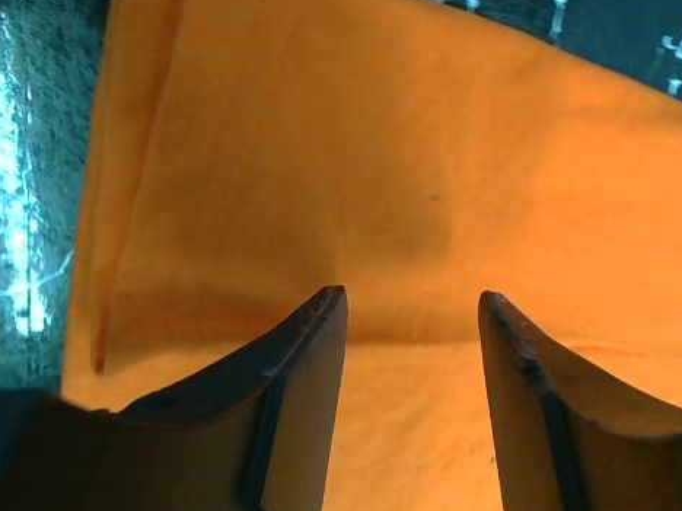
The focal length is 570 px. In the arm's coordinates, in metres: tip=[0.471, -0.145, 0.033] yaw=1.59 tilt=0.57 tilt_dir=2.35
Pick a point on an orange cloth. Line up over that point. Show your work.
Orange cloth: pixel (308, 125)
Where the gripper would land: (388, 273)
Gap right in the image ≈ -0.020 m
Gap up in the image ≈ 0.046 m
Image right, in the arm's axes = (cos(yaw), sin(yaw)) = (cos(1.59), sin(1.59)) = (-0.019, 1.000)
Image up, in the arm's axes = (-sin(yaw), cos(yaw)) = (-1.000, -0.019)
Move = gap right × image right + gap up × image up = -0.020 × (-0.019, 1.000) + 0.046 × (-1.000, -0.019) = (-0.046, -0.021) m
Target = tip + move = (0.471, -0.145) + (-0.046, -0.021) = (0.425, -0.166) m
Distance to move = √((-0.046)² + (-0.021)²) = 0.051 m
Lined up to begin with (within 0.02 m)? 0.051 ≥ 0.02, so no
